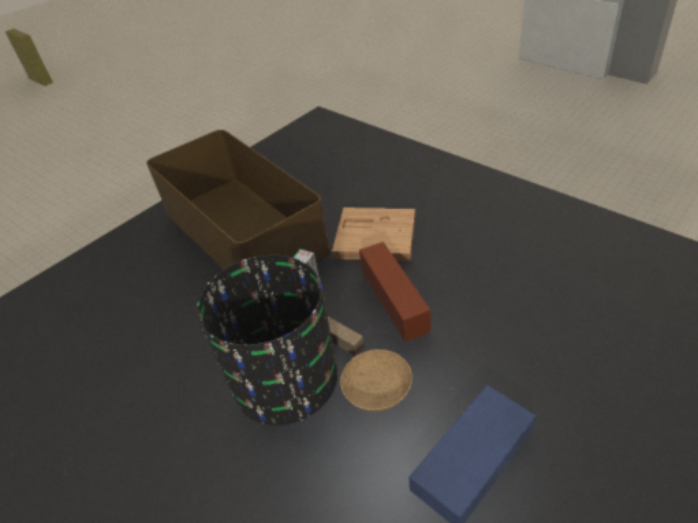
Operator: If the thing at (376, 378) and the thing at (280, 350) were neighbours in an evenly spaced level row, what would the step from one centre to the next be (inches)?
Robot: 4.8
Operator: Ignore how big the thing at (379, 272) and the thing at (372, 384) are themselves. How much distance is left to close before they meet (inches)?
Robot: 1.6
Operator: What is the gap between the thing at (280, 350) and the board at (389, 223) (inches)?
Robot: 6.4
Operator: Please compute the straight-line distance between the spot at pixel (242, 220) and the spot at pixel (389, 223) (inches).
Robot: 10.2
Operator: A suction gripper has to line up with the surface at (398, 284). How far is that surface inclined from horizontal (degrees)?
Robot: 0
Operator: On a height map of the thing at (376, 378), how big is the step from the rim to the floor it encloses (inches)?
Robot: 0.8
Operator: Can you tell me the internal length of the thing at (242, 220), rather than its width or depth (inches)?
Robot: 11.7
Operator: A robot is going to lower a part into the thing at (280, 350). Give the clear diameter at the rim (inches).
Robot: 5.3
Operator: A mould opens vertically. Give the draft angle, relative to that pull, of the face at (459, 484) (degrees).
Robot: 90
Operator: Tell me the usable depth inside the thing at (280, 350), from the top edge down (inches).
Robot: 6.1
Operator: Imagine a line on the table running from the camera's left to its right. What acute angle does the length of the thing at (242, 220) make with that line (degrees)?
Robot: 51
